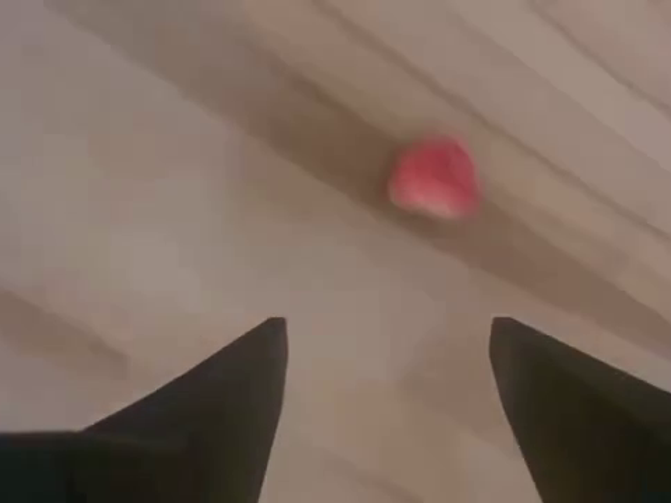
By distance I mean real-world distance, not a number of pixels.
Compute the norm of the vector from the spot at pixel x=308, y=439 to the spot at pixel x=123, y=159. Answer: approximately 6 inches
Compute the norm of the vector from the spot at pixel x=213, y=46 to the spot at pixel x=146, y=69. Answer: approximately 1 inch
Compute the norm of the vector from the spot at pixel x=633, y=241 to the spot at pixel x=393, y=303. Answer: approximately 4 inches
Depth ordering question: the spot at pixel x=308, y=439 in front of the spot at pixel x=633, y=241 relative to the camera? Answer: no
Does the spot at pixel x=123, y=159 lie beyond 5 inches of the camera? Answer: yes
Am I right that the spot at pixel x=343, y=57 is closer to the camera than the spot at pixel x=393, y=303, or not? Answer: yes
